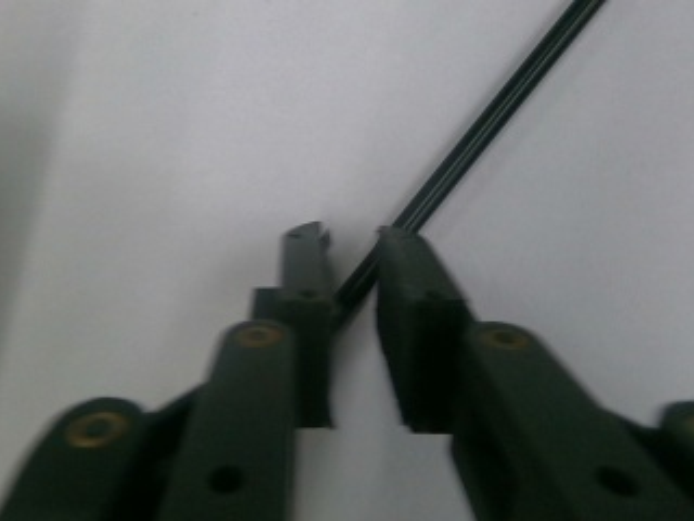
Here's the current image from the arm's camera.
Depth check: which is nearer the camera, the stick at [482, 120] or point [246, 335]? point [246, 335]
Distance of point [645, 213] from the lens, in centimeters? 11.9
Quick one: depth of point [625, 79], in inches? 4.6
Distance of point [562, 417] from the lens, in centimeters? 5.7
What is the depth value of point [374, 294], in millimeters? 109
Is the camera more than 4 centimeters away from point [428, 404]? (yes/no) Yes.
